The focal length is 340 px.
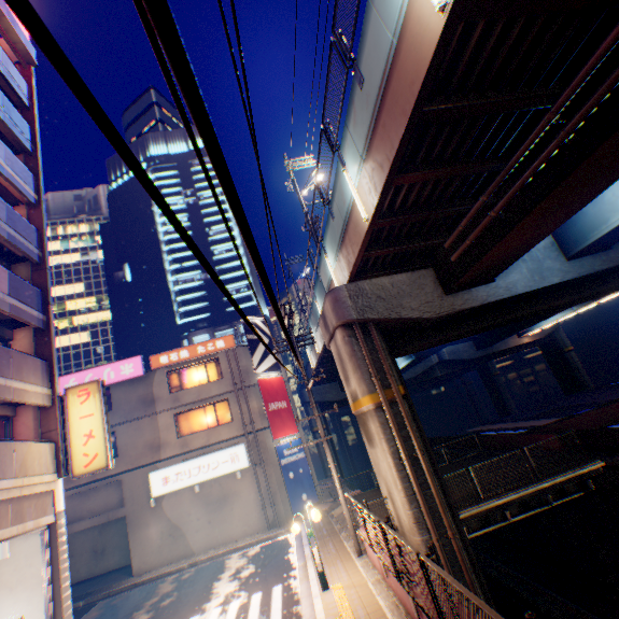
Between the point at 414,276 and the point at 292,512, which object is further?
the point at 292,512

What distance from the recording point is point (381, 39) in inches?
274

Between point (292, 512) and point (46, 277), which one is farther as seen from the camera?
point (292, 512)

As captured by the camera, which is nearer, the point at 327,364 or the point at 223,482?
the point at 223,482

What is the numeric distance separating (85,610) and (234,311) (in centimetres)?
4161

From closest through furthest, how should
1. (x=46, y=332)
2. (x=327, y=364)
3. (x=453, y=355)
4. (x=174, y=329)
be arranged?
(x=46, y=332), (x=327, y=364), (x=453, y=355), (x=174, y=329)

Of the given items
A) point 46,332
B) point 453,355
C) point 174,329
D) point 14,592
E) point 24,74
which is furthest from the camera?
point 174,329

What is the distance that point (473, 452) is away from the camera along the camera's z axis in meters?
23.6

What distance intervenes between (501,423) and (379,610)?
30.1 meters

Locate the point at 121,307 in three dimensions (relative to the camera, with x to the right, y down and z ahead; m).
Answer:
(-30.16, -0.28, 54.00)

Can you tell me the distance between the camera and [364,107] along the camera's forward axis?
8.35 m

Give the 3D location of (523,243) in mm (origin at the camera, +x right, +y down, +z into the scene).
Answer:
(6609, -2012, 10992)

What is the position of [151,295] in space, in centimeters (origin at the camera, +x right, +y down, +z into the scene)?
(-2576, -219, 5510)

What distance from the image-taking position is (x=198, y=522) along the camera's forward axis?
20.3 m

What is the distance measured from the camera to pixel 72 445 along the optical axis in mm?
12256

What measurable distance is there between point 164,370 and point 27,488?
1316 centimetres

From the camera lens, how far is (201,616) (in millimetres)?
11423

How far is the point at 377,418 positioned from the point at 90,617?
16.1 m

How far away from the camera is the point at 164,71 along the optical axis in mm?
1663

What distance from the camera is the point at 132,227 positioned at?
59.5 metres

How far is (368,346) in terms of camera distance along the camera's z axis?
512 inches

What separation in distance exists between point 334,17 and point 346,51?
0.92 m

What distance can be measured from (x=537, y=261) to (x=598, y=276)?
3.36 m
